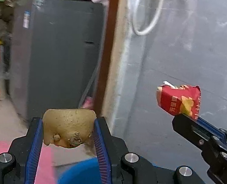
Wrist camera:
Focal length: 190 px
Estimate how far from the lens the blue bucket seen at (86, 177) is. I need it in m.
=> 0.423 m.
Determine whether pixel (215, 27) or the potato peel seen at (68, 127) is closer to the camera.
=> The potato peel seen at (68, 127).
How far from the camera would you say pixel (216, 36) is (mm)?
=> 611 mm.
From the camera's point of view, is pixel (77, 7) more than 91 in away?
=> No.
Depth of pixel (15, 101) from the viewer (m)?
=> 1.251 m.
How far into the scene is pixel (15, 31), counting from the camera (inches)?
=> 44.7 in.
